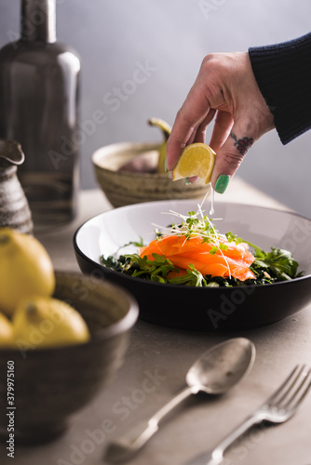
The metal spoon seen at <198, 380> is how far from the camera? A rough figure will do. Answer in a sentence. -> I'd say 735 millimeters.
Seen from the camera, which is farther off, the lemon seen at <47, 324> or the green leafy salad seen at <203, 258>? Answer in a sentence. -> The green leafy salad sits farther back.
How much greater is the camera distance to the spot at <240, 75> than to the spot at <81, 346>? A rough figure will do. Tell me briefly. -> By about 305 millimeters.
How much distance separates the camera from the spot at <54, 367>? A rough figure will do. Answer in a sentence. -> It's about 616 millimeters away.
